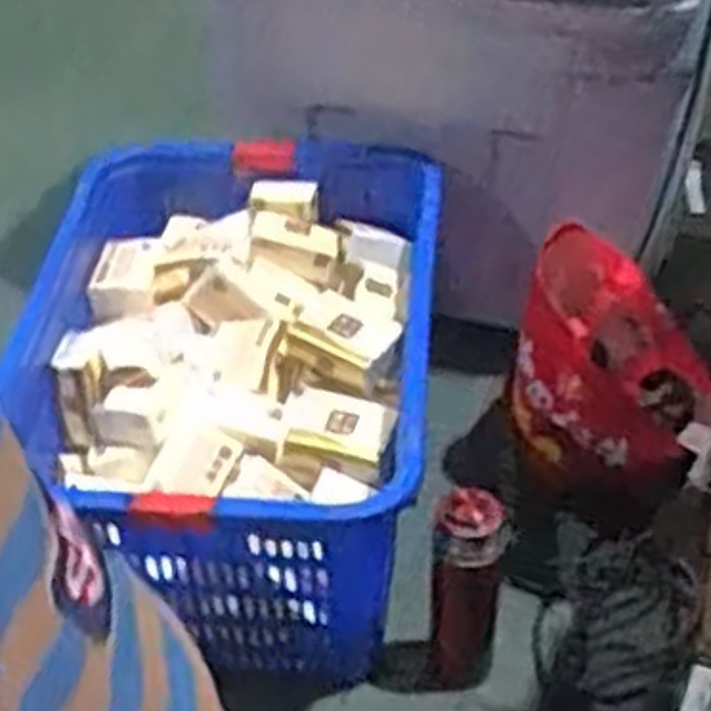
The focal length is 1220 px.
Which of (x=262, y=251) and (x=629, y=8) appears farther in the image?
(x=262, y=251)

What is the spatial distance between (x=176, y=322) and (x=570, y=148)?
0.545 m

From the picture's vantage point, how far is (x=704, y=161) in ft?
7.232

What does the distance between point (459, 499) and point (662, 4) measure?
60.3 cm

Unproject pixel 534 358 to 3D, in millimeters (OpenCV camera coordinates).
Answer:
(223, 5, 1585)

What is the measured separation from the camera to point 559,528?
5.251 ft

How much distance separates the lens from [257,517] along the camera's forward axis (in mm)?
1229

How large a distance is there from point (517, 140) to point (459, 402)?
384 mm

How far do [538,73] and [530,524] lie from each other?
1.875 ft

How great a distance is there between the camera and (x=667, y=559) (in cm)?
151.5

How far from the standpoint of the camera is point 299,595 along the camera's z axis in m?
1.345

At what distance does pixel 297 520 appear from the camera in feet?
4.044

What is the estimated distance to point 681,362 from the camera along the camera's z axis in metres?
1.519

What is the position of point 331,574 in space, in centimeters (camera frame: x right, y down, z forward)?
(-2.6, 23.8, 132.4)

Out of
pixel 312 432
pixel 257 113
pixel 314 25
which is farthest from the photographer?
pixel 257 113

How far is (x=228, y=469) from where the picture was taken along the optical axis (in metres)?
1.395

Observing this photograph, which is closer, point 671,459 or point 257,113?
point 671,459

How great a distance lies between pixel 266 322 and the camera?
1535mm

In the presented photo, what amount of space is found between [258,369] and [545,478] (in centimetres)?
40.3

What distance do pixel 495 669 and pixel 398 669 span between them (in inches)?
5.08

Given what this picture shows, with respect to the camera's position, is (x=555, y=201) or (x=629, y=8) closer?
(x=629, y=8)

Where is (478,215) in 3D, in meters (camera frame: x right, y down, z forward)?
(0.160, -0.185, 1.663)

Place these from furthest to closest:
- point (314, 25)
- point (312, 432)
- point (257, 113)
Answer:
point (257, 113) > point (314, 25) > point (312, 432)
